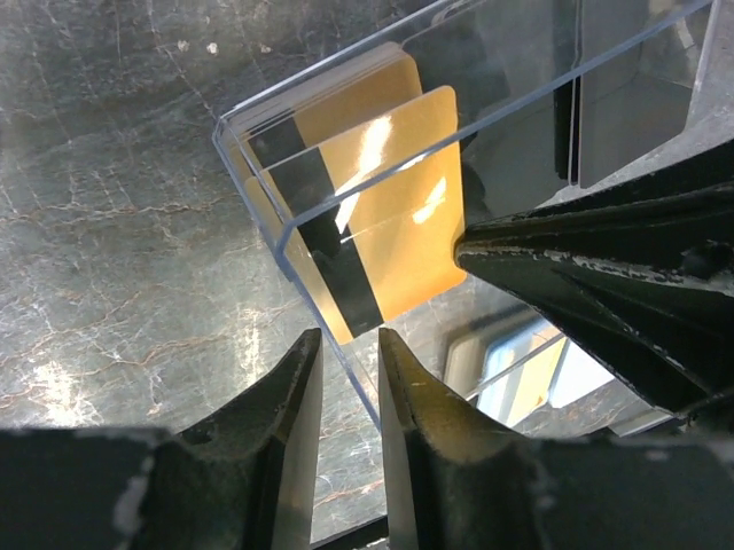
- Say the depth of the orange-tan credit card @ (401, 195). (in centimetres) Tell me briefly.
- Roughly 14 cm.
